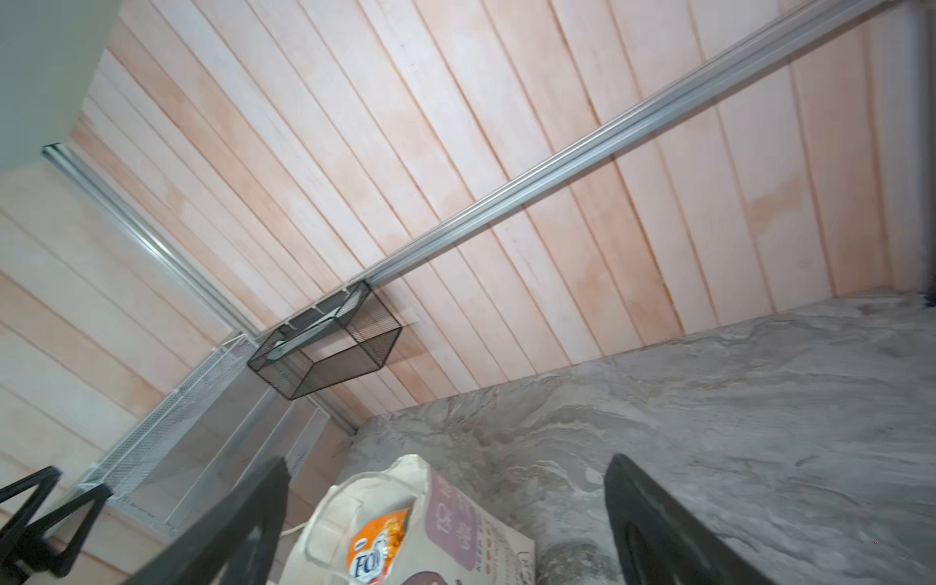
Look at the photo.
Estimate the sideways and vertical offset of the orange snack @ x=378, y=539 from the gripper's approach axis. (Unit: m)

0.081 metres to the left, then 0.314 metres down

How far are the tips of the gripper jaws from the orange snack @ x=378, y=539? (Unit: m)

0.358 metres

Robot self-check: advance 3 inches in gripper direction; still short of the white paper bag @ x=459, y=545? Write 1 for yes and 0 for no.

1

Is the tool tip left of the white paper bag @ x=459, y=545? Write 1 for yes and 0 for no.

1

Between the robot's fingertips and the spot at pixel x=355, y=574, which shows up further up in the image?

the robot's fingertips

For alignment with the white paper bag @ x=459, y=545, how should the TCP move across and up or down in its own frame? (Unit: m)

0.010 metres to the right, then 0.290 metres down

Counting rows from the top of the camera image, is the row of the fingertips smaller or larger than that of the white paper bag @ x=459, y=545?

smaller

